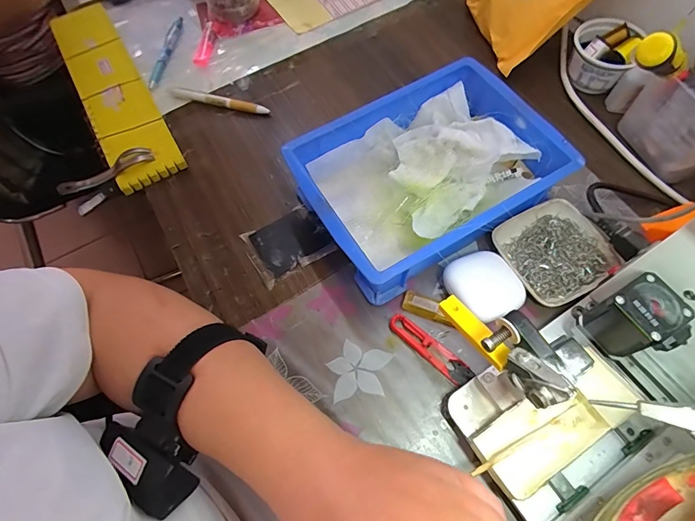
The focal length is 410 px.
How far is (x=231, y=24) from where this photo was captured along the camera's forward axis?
60.5 centimetres

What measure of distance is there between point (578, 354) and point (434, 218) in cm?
18.7

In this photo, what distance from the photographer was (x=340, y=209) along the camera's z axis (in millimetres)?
441

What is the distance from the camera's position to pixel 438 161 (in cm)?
40.8

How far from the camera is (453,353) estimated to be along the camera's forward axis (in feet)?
1.280

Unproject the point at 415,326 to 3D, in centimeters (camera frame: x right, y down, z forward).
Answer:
(6.5, 6.4, 39.5)

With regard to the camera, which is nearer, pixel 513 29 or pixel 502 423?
pixel 502 423

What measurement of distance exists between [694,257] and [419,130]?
0.872ft

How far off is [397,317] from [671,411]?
0.225 m

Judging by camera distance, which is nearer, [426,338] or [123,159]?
[426,338]

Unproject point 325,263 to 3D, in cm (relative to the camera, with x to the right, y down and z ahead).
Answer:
(-2.3, 0.4, 43.4)

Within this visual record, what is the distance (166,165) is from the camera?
0.489 metres

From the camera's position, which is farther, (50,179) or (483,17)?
(50,179)

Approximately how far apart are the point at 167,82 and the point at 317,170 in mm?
279

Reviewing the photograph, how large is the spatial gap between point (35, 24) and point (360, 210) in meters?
0.637

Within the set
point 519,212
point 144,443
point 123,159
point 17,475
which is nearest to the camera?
point 17,475

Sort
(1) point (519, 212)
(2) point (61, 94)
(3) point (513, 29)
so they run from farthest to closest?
(2) point (61, 94), (3) point (513, 29), (1) point (519, 212)

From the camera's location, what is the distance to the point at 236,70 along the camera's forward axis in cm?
58.3

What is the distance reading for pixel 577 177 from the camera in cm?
46.8

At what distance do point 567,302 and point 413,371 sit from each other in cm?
15.8

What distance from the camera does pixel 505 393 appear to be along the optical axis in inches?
13.40

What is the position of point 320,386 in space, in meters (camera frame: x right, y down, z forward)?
(-0.025, 0.117, 0.379)

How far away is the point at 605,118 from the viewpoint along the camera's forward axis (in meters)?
0.519
